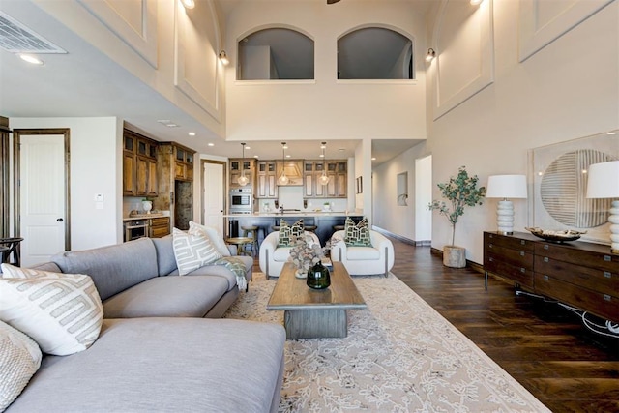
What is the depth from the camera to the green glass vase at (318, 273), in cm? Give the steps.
Edges: (319, 261), (319, 289)
Real size across the line of sight ≈ 25.8 cm
Size in the image = 289 - 261 = 28 px
Focal length ≈ 260 px
Distance = focal length × real size / size in the image = 260 × 25.8 / 28 = 239.6 cm
